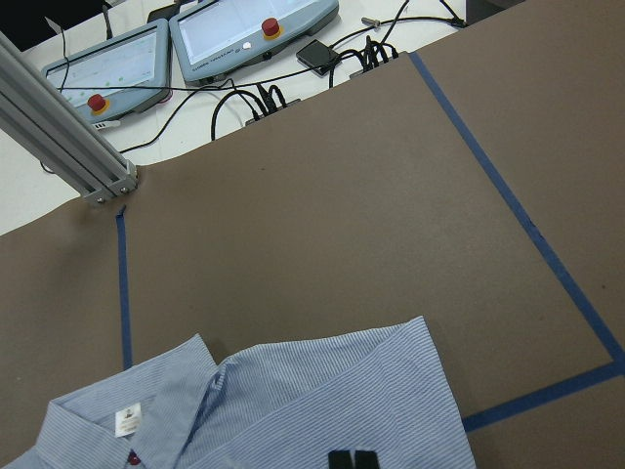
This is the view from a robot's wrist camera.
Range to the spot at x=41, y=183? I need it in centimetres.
80.3 cm
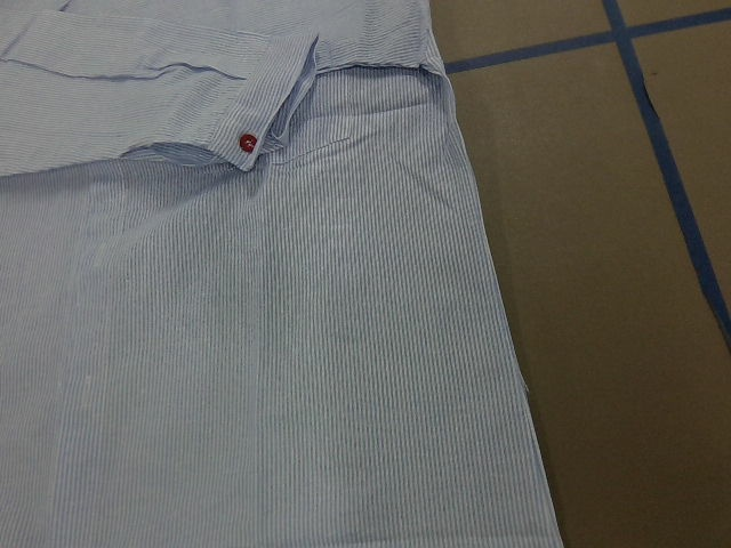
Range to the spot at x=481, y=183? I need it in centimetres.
34.7 cm
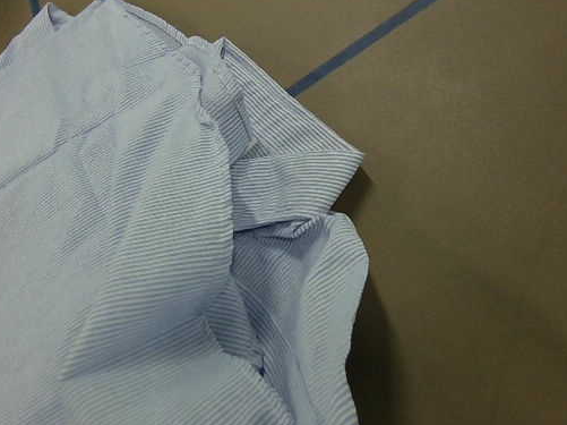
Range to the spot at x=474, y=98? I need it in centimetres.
29.3 cm
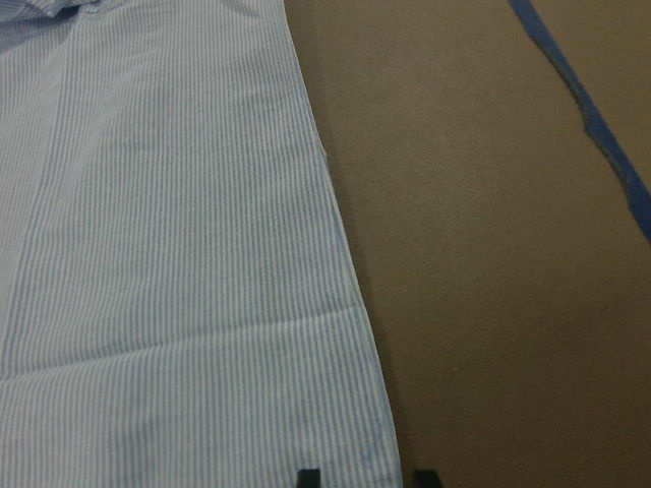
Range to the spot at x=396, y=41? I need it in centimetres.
24.9 cm
